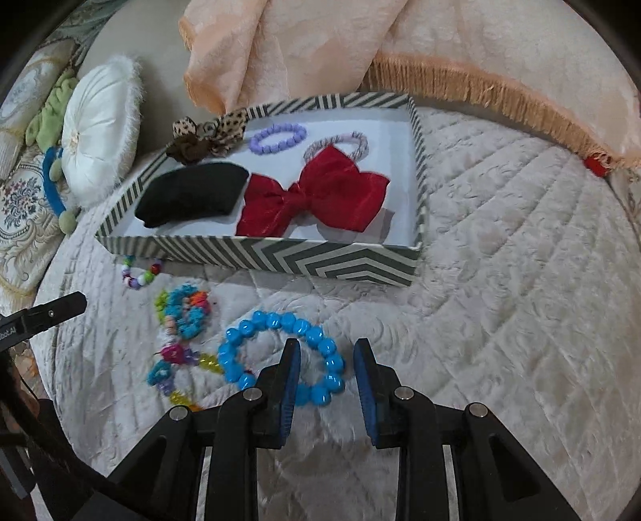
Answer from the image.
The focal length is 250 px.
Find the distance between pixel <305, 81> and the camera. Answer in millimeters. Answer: 253 mm.
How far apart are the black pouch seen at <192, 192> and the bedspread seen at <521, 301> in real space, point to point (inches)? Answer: 10.2 in.
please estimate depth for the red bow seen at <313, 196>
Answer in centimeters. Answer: 15.7 cm.
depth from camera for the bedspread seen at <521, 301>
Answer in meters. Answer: 0.116 m.
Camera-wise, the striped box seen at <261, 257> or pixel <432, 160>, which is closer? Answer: The striped box seen at <261, 257>.
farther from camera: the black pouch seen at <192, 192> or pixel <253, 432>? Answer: The black pouch seen at <192, 192>.
